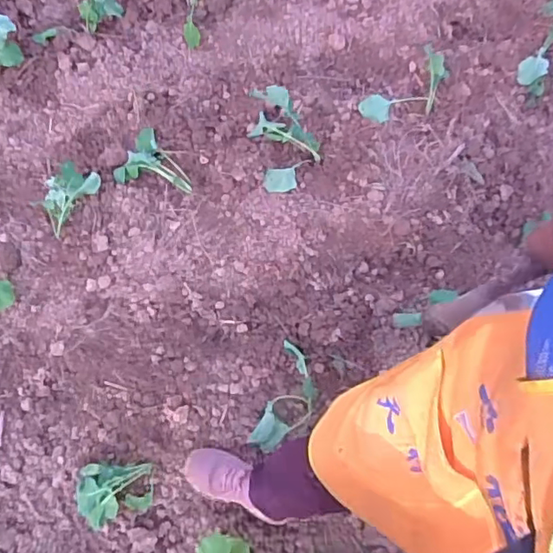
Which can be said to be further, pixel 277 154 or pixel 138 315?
pixel 277 154

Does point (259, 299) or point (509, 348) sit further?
point (259, 299)

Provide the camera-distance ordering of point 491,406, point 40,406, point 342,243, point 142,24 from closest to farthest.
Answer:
point 491,406 → point 40,406 → point 342,243 → point 142,24

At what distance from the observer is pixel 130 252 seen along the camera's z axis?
135.8cm

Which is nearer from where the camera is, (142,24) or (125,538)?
(125,538)

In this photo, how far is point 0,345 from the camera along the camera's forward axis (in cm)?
131.3

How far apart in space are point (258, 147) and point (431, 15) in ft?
2.518

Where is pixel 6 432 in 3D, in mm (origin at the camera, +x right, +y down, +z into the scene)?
(-651, 369, 1246)

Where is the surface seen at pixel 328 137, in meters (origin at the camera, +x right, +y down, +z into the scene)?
(0.142, -0.410, 1.558)

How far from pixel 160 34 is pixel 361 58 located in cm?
66.2

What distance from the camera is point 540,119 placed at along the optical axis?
162.0cm

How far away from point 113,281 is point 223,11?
3.229 ft

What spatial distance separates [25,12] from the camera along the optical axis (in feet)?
5.436

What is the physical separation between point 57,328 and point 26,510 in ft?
1.364

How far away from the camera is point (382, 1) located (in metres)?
1.751

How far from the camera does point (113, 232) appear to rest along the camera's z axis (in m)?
1.391

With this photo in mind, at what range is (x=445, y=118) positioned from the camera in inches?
62.86

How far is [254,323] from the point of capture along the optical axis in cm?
134.8

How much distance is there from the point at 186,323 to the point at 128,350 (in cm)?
15.9

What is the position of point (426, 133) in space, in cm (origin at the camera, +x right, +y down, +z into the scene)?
(41.5, -41.9, 157.8)

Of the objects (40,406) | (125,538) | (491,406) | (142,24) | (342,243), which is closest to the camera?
(491,406)

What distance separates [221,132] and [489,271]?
0.792 meters

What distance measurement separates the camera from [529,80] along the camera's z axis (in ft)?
5.372
